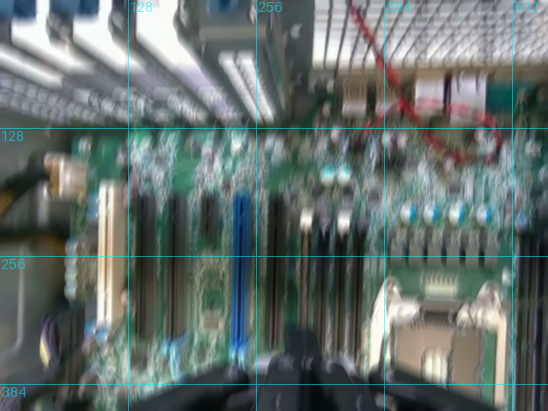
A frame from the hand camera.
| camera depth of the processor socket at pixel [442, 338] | 19.5 centimeters |
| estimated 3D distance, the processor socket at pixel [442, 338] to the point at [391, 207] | 8.2 centimeters |
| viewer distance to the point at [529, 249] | 18.6 centimeters |
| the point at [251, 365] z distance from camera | 20.8 centimeters |
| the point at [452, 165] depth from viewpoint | 18.4 centimeters |
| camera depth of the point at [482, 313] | 18.9 centimeters |
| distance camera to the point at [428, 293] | 19.8 centimeters |
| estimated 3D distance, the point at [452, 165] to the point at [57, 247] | 24.2 centimeters |
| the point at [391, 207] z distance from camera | 19.9 centimeters |
